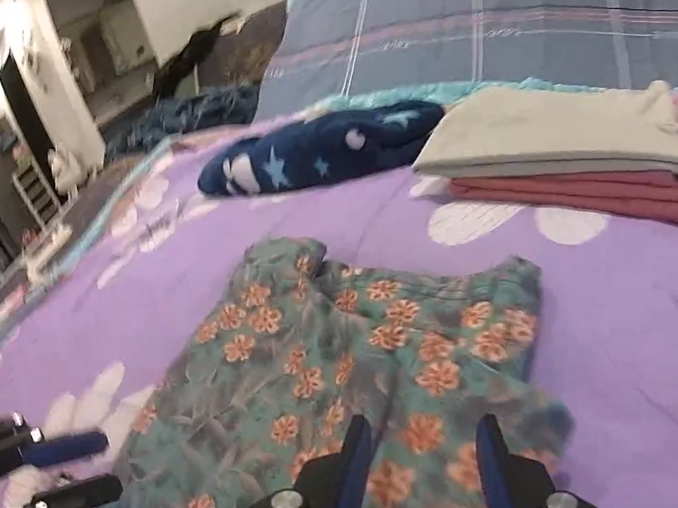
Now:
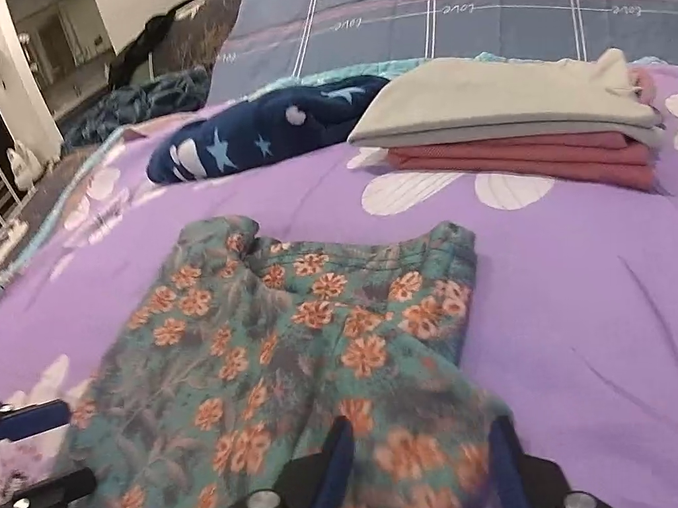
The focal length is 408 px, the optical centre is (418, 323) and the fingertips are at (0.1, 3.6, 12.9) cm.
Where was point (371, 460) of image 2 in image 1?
[443, 474]
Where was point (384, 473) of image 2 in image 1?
[456, 487]
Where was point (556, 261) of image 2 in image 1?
[614, 295]
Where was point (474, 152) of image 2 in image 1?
[532, 186]
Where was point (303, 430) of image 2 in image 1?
[382, 445]
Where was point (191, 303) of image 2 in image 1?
[261, 321]
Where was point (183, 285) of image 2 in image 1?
[253, 303]
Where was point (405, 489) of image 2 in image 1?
[474, 501]
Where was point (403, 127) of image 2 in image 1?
[465, 159]
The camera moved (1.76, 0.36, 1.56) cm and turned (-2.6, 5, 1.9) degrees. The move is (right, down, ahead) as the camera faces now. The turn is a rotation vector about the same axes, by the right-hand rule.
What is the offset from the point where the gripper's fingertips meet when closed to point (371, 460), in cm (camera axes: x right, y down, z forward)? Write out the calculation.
In image 1: (443, 474)
Lens distortion: too large to triangulate
Estimated depth ≈ 13.2 cm
Right of the camera ≈ -1.6 cm
Down from the camera ≈ 4.6 cm
Offset = (right, down, depth) - fingertips = (-1.6, 4.6, 13.2) - (0.1, 3.6, 12.9) = (-1.7, 1.0, 0.3) cm
Between the fingers? maybe
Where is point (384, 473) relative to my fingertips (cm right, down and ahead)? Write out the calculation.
In image 1: (456, 487)
Lens distortion: too large to triangulate
Estimated depth ≈ 12.8 cm
Right of the camera ≈ -1.1 cm
Down from the camera ≈ 5.0 cm
Offset = (right, down, depth) - fingertips = (-1.1, 5.0, 12.8) - (0.1, 3.6, 12.9) = (-1.2, 1.4, -0.1) cm
Between the fingers? maybe
